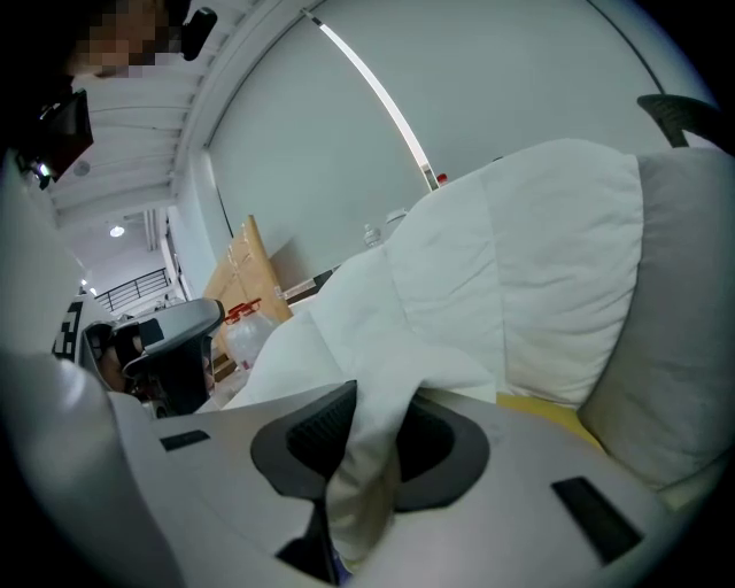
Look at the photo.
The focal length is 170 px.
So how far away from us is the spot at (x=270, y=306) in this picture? about 102.0 cm
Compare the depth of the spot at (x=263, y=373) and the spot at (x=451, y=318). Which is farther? the spot at (x=263, y=373)
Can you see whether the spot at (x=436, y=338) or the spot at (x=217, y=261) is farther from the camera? the spot at (x=217, y=261)
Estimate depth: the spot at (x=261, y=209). about 114.8 cm
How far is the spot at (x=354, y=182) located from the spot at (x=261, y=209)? about 85.0 cm
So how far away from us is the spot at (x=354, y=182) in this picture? about 78.9 cm
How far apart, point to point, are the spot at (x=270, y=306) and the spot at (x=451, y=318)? about 107.7 cm
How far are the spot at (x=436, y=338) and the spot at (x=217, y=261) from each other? about 197.6 cm
